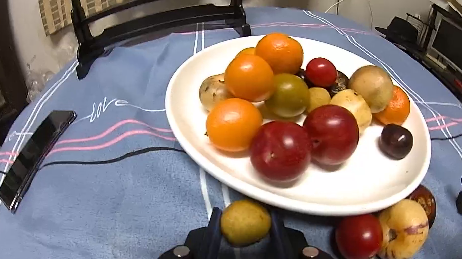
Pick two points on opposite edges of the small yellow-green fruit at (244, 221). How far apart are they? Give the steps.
Actual span ≈ 2.6 cm
Edges: (236, 200), (254, 243)
Apparent span = √((254 - 236)² + (243 - 200)²) = 47 px
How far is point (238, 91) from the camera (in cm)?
13.5
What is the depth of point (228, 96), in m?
0.155
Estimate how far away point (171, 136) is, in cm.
16.5
